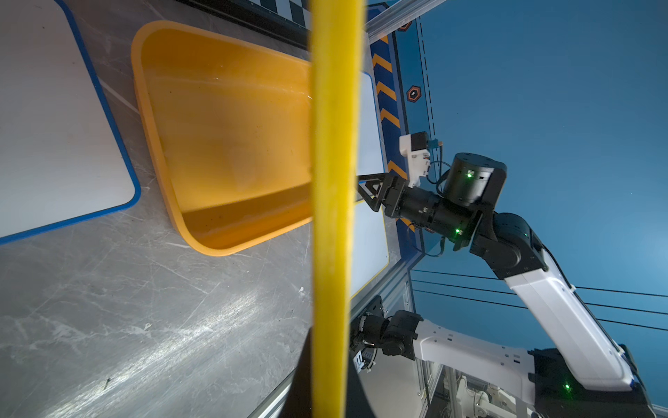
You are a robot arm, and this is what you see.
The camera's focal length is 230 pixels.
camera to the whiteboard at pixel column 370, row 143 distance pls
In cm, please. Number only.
69.0
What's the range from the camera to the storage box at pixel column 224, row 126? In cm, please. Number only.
34.6
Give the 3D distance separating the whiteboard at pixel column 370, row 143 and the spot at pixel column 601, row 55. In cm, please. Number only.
49.4
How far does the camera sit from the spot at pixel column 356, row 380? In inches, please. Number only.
2.6
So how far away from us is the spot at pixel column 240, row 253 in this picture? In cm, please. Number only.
36.3
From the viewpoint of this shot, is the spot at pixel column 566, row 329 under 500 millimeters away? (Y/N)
Y
